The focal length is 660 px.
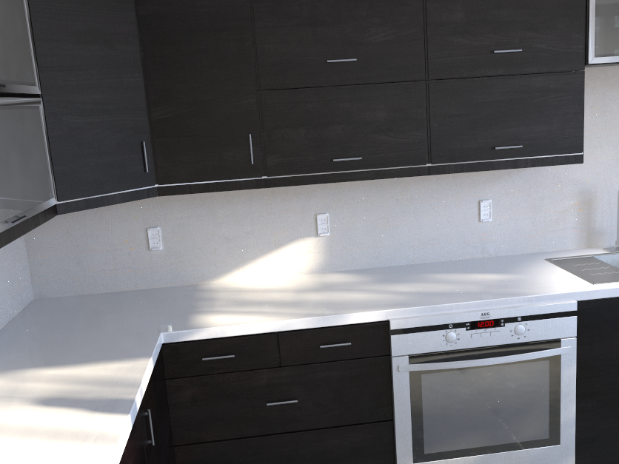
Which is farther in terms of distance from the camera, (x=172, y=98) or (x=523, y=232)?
(x=523, y=232)

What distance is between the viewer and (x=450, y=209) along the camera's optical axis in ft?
10.7

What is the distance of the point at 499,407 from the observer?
2.72 meters

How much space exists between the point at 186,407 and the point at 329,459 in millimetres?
631

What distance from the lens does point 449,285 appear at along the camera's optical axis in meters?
2.89

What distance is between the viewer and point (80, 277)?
3155mm

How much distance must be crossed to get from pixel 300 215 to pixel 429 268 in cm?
68

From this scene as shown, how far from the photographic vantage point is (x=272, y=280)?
319 cm

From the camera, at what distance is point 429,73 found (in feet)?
9.15

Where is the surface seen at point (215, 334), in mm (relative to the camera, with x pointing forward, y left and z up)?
(2569, 364, -398)

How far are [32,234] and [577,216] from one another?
8.77 ft

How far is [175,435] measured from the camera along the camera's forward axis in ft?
8.65

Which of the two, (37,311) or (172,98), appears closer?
(172,98)

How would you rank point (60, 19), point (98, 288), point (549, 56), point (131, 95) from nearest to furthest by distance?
point (60, 19) < point (131, 95) < point (549, 56) < point (98, 288)

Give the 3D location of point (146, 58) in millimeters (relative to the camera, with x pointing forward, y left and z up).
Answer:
(2676, 657, 702)

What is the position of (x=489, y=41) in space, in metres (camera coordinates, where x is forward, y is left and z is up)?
(2.79, -0.77, 0.81)

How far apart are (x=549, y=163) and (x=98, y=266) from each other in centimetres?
215

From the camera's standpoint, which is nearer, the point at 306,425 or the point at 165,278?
the point at 306,425

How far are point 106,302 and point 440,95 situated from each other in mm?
1751

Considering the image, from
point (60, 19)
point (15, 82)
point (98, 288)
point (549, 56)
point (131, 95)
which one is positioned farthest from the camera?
point (98, 288)

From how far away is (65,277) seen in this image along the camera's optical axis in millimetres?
3148

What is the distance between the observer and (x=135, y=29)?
2.64 meters

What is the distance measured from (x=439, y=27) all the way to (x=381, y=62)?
287 mm
